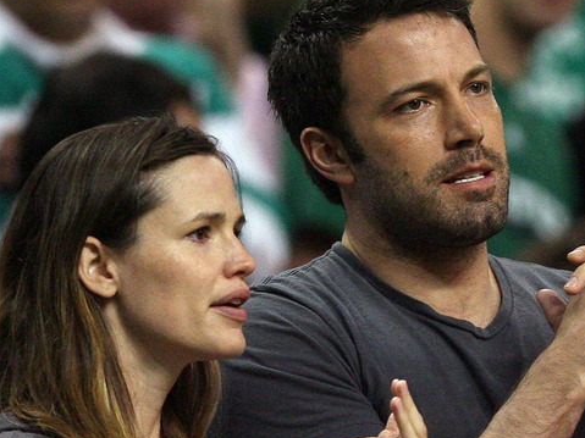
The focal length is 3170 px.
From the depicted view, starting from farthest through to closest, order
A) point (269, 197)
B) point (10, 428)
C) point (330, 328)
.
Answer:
point (269, 197) → point (330, 328) → point (10, 428)

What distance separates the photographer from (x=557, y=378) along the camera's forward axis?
4837 mm

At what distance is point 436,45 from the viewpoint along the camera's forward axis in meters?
5.30

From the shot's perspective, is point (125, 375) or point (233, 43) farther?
point (233, 43)

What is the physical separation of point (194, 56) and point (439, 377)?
5.46 metres

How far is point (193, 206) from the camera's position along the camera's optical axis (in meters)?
4.73

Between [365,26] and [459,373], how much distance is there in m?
0.62

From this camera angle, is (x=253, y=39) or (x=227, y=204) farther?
(x=253, y=39)

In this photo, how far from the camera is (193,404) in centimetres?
496

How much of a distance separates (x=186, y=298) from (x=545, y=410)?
577mm

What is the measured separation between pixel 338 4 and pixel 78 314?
1.02m

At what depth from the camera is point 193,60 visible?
10.4 metres

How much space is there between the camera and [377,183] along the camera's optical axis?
17.4 ft

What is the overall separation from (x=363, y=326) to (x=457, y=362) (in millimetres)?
165

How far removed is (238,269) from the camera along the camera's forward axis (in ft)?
15.5

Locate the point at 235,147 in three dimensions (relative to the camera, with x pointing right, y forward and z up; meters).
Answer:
(-0.19, 10.28, 0.23)

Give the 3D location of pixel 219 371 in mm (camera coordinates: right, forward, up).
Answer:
(-117, 5082, -244)

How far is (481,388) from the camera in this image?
203 inches

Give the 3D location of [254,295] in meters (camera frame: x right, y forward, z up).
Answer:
(-0.06, 5.37, -0.13)

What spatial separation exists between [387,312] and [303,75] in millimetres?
472

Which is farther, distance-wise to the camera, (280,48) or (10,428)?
(280,48)

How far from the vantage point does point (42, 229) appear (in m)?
4.67

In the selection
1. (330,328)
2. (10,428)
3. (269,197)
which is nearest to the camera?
(10,428)
